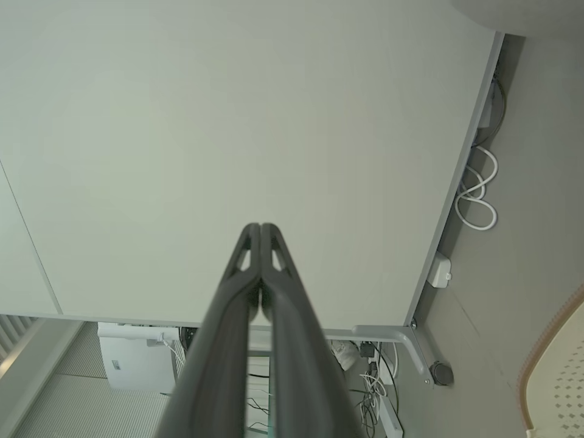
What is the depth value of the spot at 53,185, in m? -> 0.701 m, roughly.
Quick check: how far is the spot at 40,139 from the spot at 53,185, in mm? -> Roughly 122 mm in a straight line.
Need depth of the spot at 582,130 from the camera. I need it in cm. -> Somewhere near 51.3 cm.
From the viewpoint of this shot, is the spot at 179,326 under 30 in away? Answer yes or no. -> No.
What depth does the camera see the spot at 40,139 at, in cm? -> It's 63.9 cm away.
